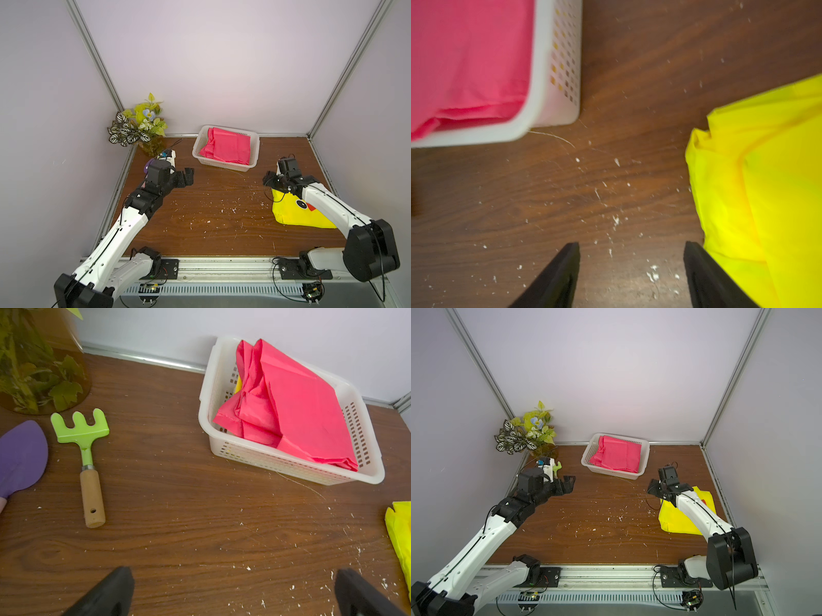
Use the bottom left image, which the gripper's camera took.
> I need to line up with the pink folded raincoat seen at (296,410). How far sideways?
Right by 10.7 cm
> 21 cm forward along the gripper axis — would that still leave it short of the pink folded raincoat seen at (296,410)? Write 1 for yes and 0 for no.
1
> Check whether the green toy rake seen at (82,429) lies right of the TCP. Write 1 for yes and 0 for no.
0
